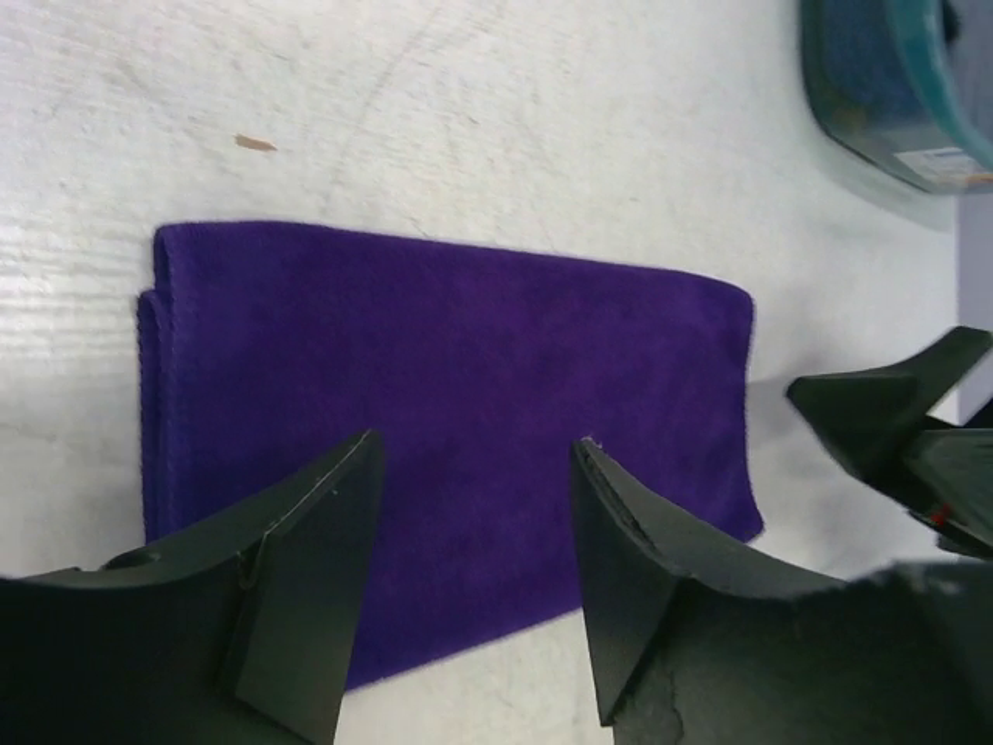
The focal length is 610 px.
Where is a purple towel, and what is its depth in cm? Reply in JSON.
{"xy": [295, 337], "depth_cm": 18.9}
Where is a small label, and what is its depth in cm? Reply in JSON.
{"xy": [950, 166], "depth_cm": 43.6}
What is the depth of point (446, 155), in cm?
23.9
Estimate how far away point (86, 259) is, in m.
0.166
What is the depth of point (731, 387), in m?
0.339
